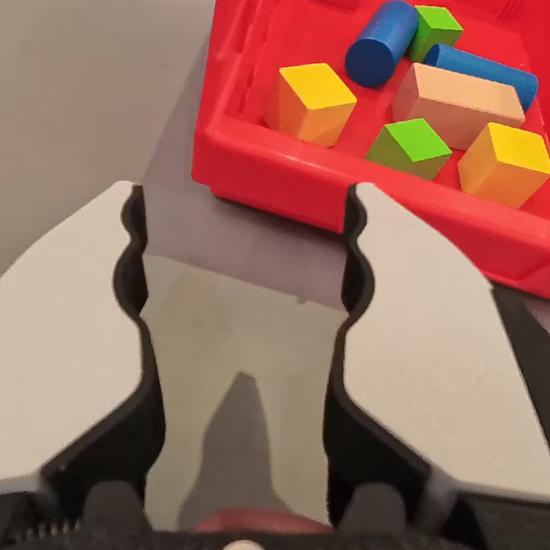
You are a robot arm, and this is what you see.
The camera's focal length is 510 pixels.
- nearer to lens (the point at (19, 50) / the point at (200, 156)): The point at (200, 156).
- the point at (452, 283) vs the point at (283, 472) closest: The point at (452, 283).
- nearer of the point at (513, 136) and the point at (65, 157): The point at (65, 157).
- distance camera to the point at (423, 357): 3.2 inches.
